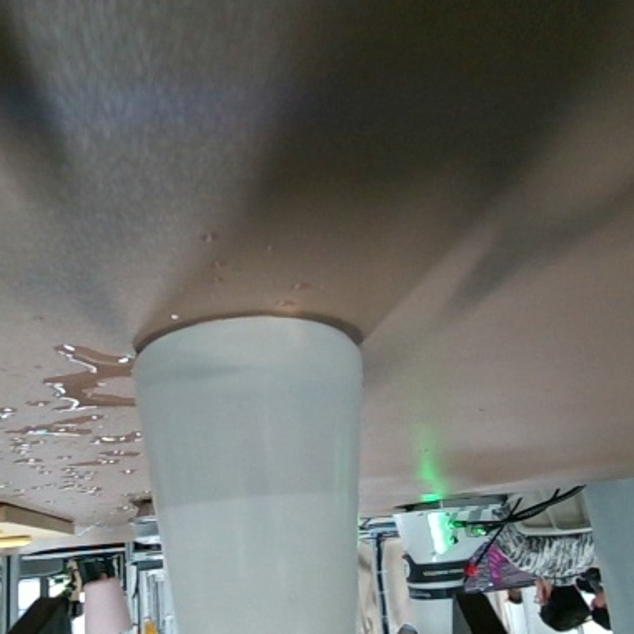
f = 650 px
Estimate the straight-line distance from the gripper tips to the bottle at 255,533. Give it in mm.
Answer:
18 millimetres
